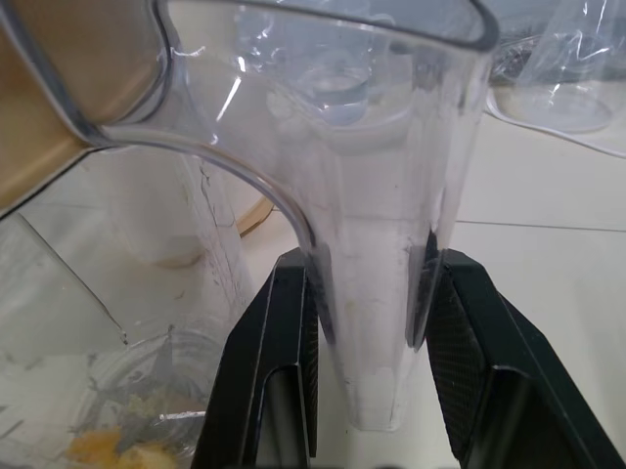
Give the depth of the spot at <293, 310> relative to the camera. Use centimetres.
6.7
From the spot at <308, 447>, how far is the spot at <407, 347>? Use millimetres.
29
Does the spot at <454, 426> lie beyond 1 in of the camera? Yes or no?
Yes.
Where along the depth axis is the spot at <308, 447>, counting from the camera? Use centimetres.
6.9
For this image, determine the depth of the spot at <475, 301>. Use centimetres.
6.8
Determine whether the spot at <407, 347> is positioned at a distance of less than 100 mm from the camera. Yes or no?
Yes.
